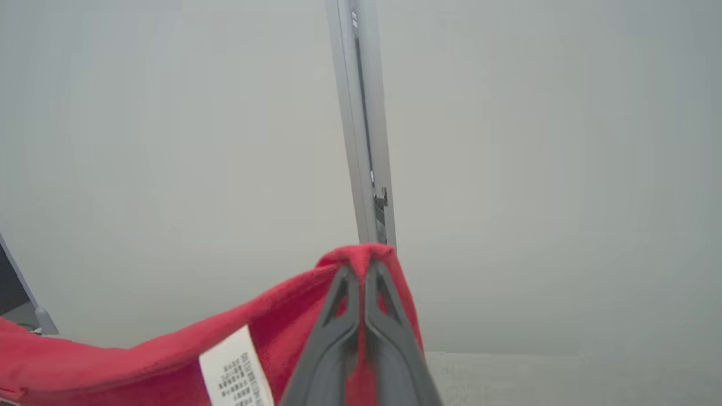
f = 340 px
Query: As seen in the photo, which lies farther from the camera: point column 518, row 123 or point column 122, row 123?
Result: Point column 122, row 123
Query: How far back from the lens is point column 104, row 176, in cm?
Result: ~74 cm
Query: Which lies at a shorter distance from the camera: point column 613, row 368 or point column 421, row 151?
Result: Point column 613, row 368
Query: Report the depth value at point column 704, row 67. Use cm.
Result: ~45 cm
